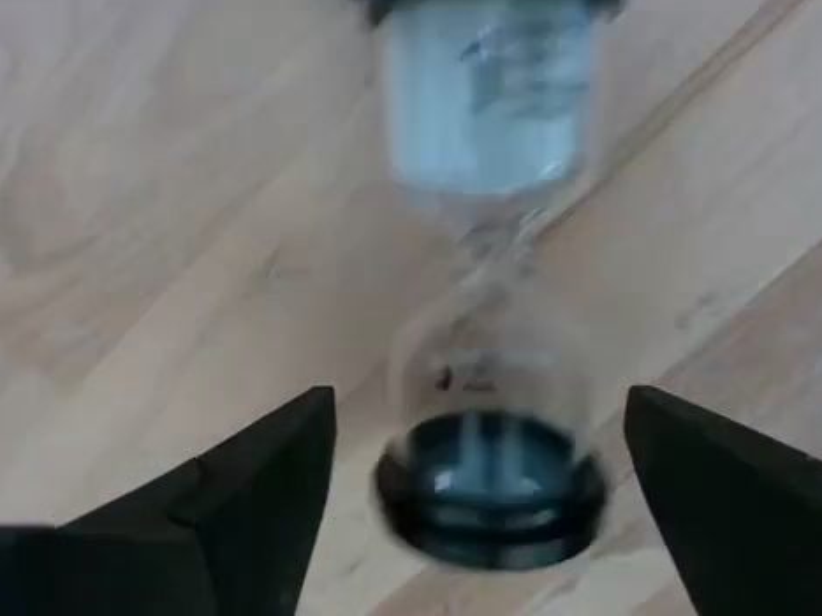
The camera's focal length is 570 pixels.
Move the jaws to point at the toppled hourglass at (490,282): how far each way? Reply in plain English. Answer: Translate 0.1 inches right and 0.7 inches up.
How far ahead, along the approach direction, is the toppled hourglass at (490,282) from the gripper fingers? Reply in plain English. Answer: Around 0.7 inches to go.
